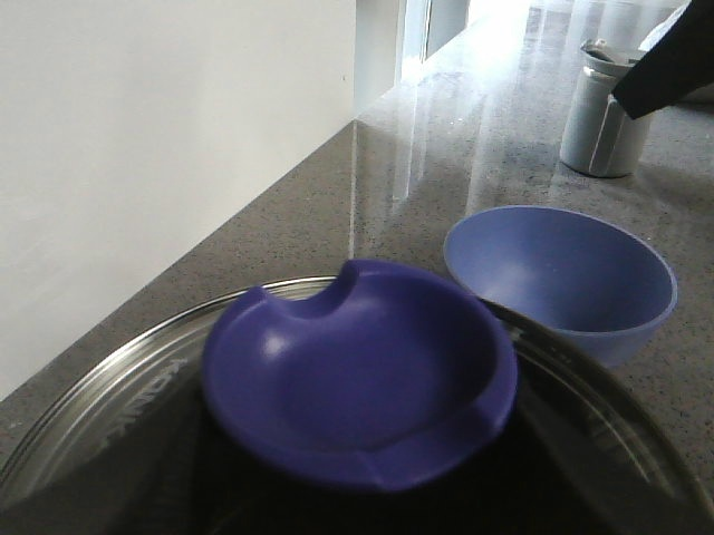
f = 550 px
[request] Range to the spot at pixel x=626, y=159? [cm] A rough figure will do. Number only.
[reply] 62
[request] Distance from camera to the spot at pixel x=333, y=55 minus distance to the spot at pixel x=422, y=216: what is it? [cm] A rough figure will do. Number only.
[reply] 11
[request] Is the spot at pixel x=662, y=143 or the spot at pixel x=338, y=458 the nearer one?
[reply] spot at pixel x=338, y=458
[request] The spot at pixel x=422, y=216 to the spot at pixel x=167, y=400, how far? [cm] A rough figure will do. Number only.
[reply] 46
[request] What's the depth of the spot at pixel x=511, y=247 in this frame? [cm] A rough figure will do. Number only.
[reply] 43
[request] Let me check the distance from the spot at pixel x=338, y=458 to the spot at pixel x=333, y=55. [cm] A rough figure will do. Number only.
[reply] 63
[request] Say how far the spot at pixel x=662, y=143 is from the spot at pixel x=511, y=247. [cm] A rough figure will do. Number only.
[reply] 43
